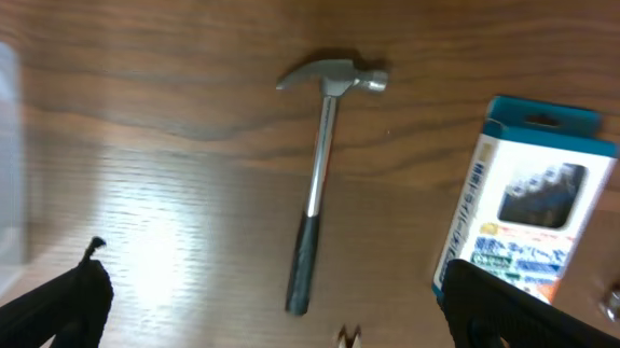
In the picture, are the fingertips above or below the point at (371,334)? In the picture, the fingertips are above the point at (371,334).
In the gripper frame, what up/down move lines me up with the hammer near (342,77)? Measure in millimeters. Go 30 millimeters up.
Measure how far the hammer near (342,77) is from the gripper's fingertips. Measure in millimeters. My estimate: 149 millimeters.
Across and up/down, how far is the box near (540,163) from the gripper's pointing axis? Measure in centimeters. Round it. Move 17 centimeters right and 2 centimeters down.
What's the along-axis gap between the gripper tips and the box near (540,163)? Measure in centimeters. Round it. 13 centimeters forward.
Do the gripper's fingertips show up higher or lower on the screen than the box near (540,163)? The gripper's fingertips are lower in the photo.
